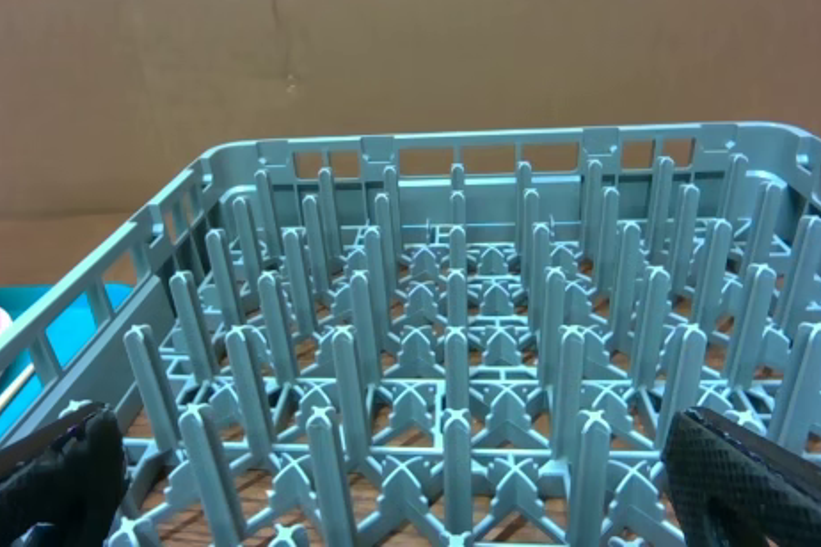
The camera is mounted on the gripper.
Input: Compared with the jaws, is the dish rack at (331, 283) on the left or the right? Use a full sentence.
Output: The lateral correction needed for the dish rack at (331, 283) is to the left.
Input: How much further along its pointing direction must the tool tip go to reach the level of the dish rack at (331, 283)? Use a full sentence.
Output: In the pointing direction, the distance still to close between the jaws and the dish rack at (331, 283) is 32.5 cm.
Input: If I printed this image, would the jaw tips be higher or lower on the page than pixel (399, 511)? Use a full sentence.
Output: The jaw tips are higher in the image.
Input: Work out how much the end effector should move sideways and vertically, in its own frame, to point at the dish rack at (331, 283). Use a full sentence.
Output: In the tool frame, pointing the fingers straight at the dish rack at (331, 283) calls for a shift of 5.2 cm to the left and 16.1 cm down.
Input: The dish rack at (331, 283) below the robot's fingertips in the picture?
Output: No.
